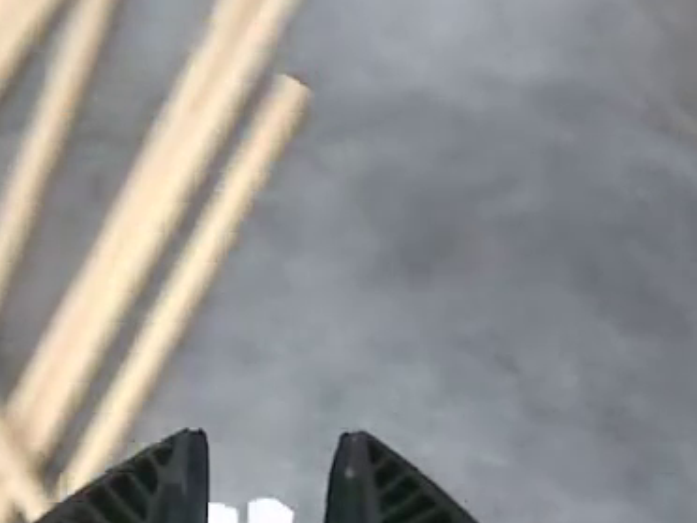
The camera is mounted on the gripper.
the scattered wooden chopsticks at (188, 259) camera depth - 18.1cm.
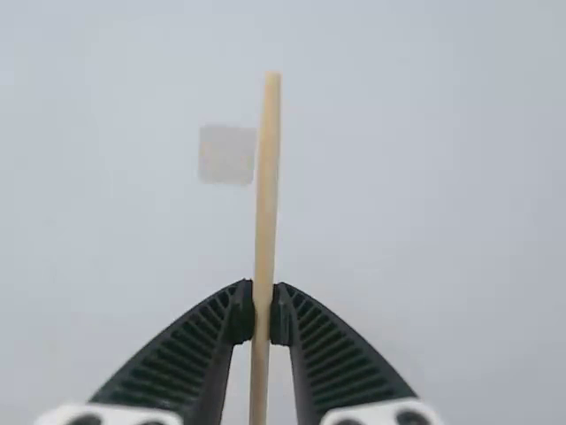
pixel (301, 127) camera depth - 40.8cm.
